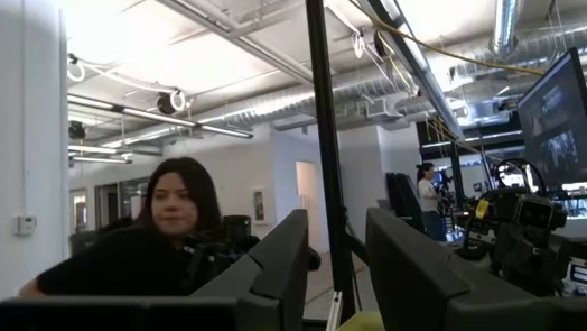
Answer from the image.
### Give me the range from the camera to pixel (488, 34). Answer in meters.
Roughly 3.685 m from the viewpoint.

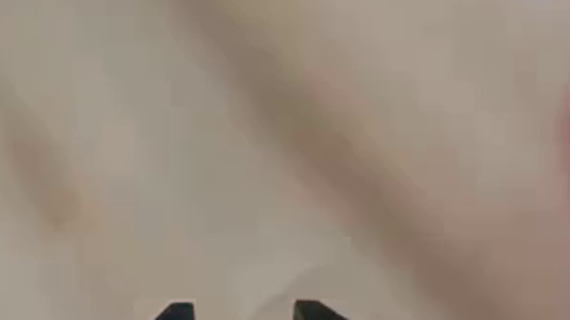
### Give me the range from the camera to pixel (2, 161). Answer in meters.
Roughly 0.354 m from the viewpoint.

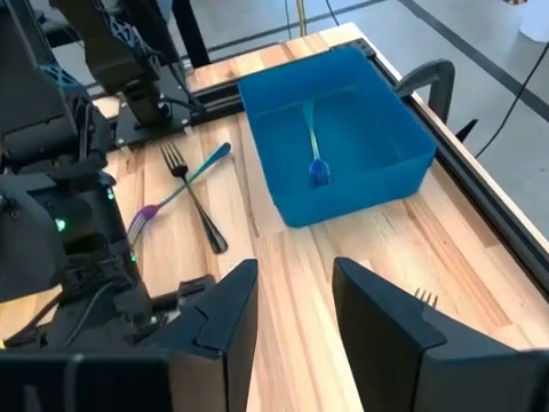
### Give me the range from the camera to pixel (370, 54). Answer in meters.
Roughly 0.607 m from the viewpoint.

